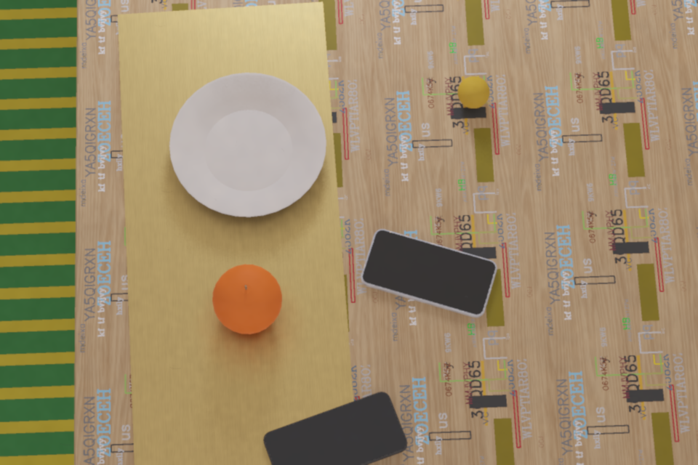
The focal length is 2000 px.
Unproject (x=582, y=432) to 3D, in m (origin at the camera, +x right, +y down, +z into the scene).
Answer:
(0.274, 0.235, 2.341)

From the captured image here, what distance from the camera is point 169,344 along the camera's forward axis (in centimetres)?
237.1

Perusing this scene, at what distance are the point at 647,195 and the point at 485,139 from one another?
0.691 ft

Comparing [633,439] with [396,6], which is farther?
[396,6]

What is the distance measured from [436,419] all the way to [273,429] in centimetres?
19.2

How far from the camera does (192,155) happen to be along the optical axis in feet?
8.02

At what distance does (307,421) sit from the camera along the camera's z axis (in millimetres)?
2332

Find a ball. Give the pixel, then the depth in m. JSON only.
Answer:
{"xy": [473, 92], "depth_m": 2.450}

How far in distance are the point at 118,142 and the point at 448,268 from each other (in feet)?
1.43

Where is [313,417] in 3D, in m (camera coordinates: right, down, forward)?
(-0.041, 0.216, 2.334)

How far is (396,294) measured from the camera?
7.858 feet

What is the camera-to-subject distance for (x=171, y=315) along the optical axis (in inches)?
93.86

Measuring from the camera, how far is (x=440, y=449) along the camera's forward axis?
233.2 centimetres

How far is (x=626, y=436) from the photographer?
2340 mm

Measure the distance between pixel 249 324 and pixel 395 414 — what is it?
7.95 inches

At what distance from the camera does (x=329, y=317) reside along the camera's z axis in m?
2.38
